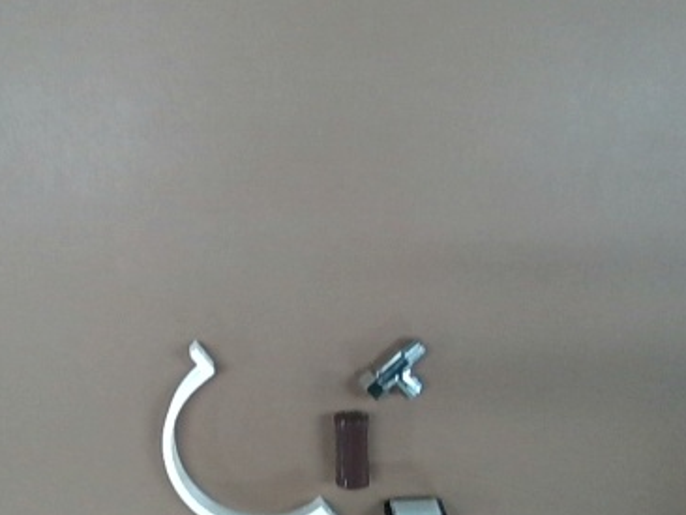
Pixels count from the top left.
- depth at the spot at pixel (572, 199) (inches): 25
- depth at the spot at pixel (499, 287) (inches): 25
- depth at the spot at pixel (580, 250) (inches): 25
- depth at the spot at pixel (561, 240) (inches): 25
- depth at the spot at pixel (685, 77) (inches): 25
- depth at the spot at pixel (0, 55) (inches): 22
